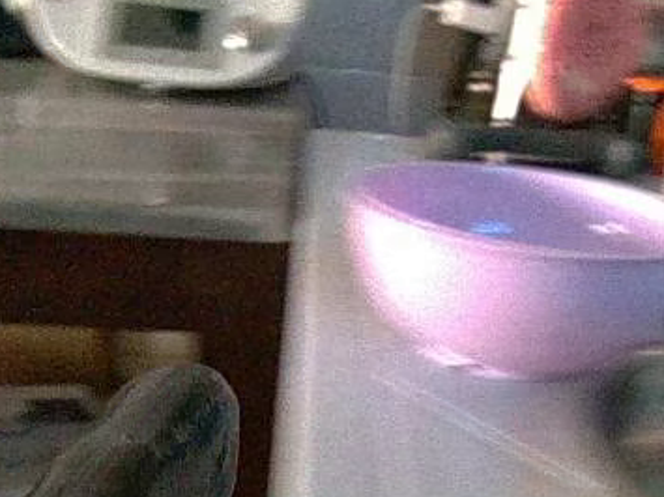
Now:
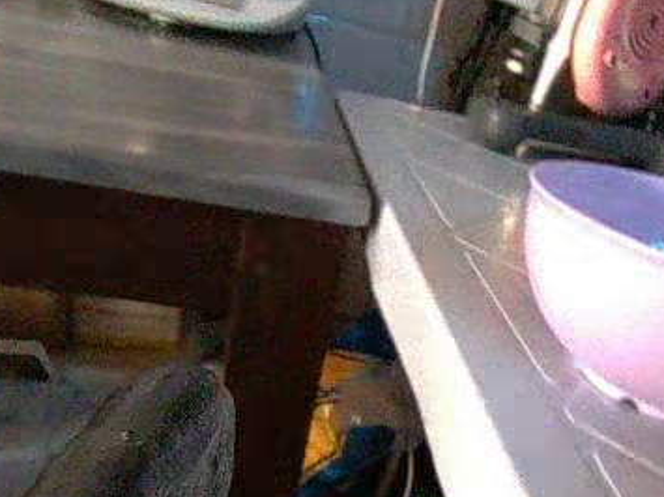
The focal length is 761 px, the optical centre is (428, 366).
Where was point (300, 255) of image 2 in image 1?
[241, 274]
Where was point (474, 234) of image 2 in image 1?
hidden
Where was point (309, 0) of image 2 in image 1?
[285, 53]
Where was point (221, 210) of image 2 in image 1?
[165, 241]
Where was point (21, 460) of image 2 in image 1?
hidden
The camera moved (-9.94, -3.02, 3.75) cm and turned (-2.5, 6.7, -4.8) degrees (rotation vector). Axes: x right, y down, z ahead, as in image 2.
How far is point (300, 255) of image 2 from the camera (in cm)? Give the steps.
Match in image 1: (241, 274)
Lens distortion: small
Without the rotation = (241, 274) rotated by (2.5, -6.7, 4.8) degrees = (152, 216)
Parallax in x = 152 - 300 = -148 px
Pixels from centre = 152 - 428 = -276 px
Depth = (focal length * move right - pixels from centre * move ahead) / parallax = (761 * (-9.94) - (-276) * 3.75) / (-148) = (-7564.34 - (-1035)) / (-148) = -6529.34 / (-148) = 44.1 cm
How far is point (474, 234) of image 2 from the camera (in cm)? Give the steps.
Match in image 1: hidden, so can't triangulate
Depth by eye ~ 40.2 cm
